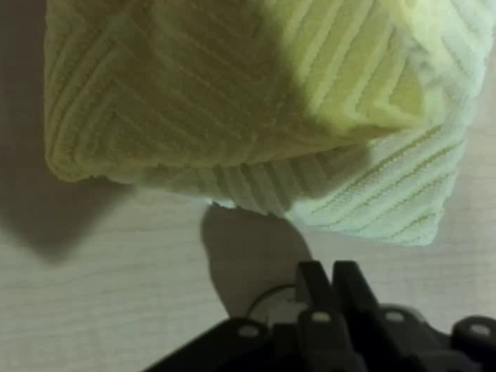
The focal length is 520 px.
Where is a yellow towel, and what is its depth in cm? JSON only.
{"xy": [275, 103], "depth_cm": 18.6}
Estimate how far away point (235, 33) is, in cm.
18.3
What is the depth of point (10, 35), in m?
0.233
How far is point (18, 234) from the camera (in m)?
0.242
